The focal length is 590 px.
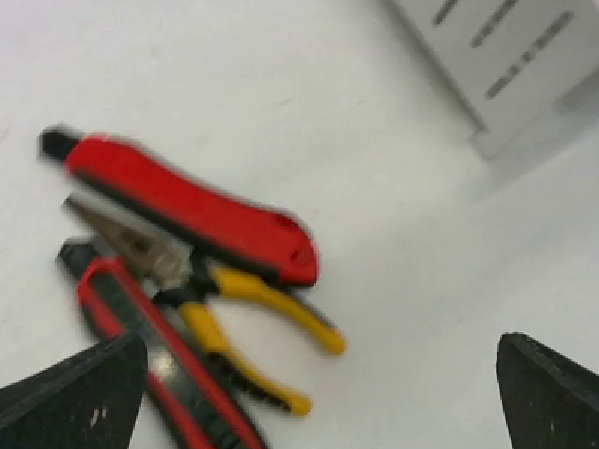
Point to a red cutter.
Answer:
(190, 208)

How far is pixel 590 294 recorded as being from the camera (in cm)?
40.1

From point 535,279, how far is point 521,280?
1.2 centimetres

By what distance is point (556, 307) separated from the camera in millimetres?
385

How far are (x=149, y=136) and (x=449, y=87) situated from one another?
0.741 feet

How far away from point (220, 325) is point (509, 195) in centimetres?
23.3

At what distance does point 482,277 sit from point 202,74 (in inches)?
8.59

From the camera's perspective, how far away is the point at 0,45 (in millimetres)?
337

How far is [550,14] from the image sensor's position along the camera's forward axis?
13.17 inches

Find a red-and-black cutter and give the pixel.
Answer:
(172,394)

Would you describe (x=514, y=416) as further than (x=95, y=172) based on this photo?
No

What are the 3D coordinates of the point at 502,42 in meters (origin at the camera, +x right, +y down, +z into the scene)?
(0.126, -0.113, 0.366)

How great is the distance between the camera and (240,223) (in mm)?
313

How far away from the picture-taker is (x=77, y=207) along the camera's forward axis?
12.01 inches

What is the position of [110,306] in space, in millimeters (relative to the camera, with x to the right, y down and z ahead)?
(-89, 39, 278)

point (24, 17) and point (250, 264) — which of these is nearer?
point (250, 264)

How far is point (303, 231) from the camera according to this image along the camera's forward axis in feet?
1.060

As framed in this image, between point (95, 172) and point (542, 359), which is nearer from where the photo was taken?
point (542, 359)

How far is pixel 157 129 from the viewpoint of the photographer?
1.132 ft
